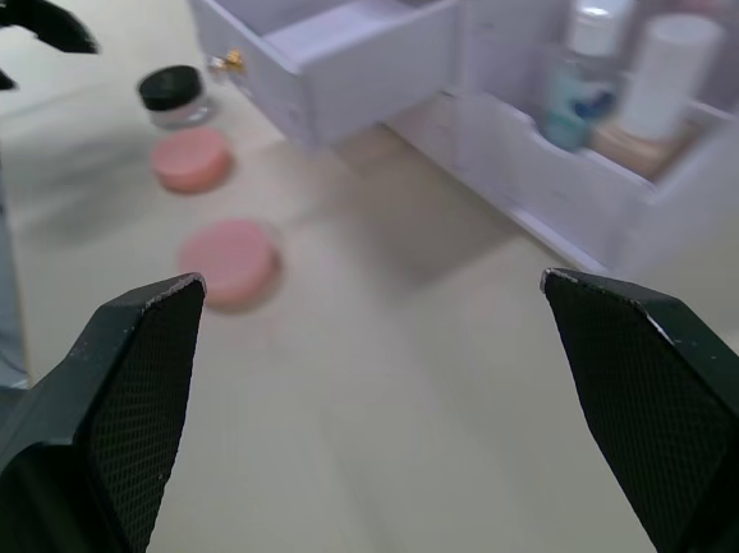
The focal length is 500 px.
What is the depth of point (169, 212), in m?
0.329
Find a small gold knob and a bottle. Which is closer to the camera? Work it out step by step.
Small gold knob: pixel (232, 64), depth ~ 27.1 cm
Bottle: pixel (583, 86), depth ~ 23.2 cm
Comparison: 23.2 < 27.1
Answer: bottle
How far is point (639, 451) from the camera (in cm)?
7.2
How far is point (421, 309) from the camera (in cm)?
25.6
